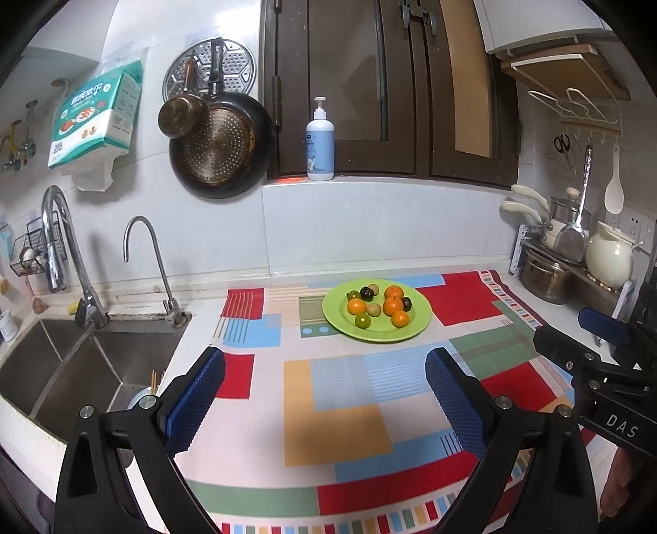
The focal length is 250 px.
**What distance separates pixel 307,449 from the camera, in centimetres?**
~24.4 centimetres

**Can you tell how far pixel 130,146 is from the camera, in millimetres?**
~381 millimetres

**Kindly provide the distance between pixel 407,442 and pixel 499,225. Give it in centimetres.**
~63.1 centimetres

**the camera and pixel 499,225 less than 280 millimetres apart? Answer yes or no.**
no

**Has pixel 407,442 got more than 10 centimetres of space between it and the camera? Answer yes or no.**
yes

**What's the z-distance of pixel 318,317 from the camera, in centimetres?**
~49.0 centimetres

